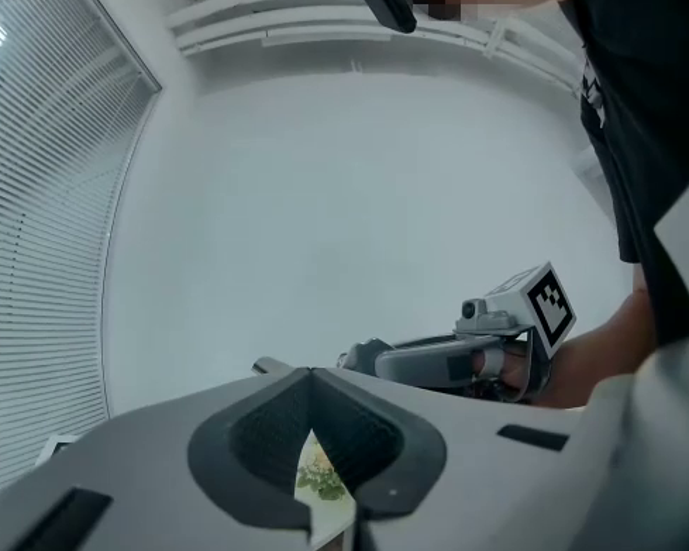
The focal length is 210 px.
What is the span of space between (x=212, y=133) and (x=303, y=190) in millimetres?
715

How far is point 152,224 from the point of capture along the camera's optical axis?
0.786m

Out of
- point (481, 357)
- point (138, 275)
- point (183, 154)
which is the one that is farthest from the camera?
point (183, 154)

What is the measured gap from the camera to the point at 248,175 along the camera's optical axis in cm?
89.3

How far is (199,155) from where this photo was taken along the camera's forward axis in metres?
0.897

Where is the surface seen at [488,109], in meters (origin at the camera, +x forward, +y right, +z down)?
(1.057, 0.988, -1.068)

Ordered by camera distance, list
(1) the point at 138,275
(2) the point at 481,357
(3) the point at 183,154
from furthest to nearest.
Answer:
(3) the point at 183,154 → (1) the point at 138,275 → (2) the point at 481,357

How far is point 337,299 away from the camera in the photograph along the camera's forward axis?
2.756 feet

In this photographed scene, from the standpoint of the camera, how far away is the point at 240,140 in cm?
92.2

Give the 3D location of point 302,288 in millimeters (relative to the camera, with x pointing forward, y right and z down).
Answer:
(836, -168, 52)

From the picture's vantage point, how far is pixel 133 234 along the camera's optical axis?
2.194 feet

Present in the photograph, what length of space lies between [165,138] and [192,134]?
0.584 feet

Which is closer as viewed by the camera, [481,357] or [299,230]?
[481,357]

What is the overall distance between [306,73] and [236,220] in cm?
109.6

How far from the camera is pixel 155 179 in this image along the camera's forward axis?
2.677 feet

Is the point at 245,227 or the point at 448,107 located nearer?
the point at 245,227

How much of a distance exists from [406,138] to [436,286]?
2.480ft

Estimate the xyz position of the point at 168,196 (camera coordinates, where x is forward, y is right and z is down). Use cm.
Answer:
(84.8, -91.7, -41.2)

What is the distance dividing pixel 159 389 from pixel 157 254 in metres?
0.657

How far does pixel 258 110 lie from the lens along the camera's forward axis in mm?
959

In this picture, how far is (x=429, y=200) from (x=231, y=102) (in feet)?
4.272

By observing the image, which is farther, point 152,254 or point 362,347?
point 152,254

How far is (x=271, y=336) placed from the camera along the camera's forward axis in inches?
31.57
